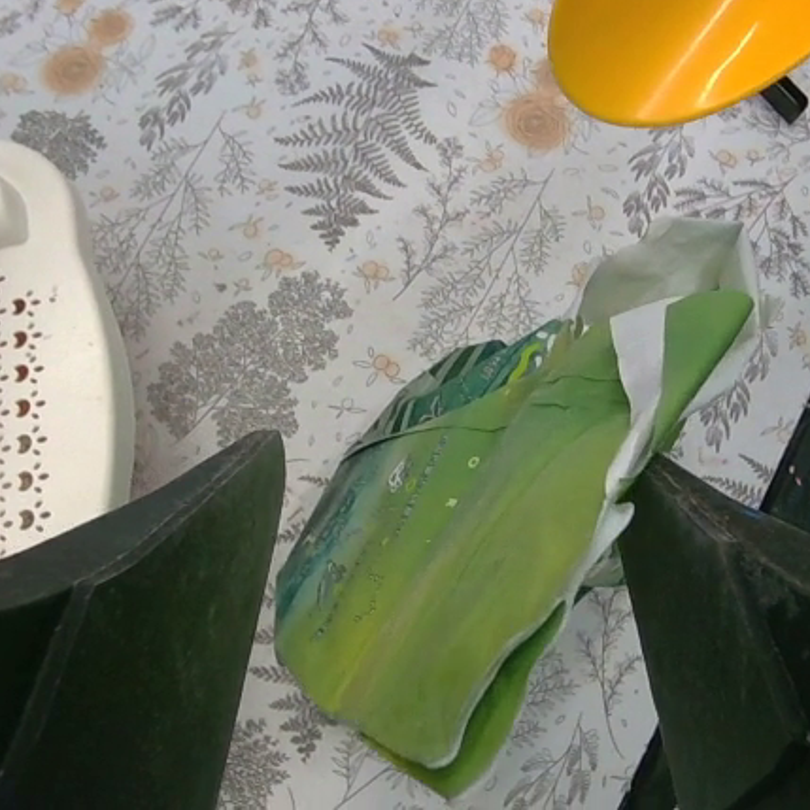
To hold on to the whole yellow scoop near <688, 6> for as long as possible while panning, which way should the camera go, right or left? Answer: right
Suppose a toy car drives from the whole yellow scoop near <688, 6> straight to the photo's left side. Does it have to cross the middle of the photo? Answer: yes
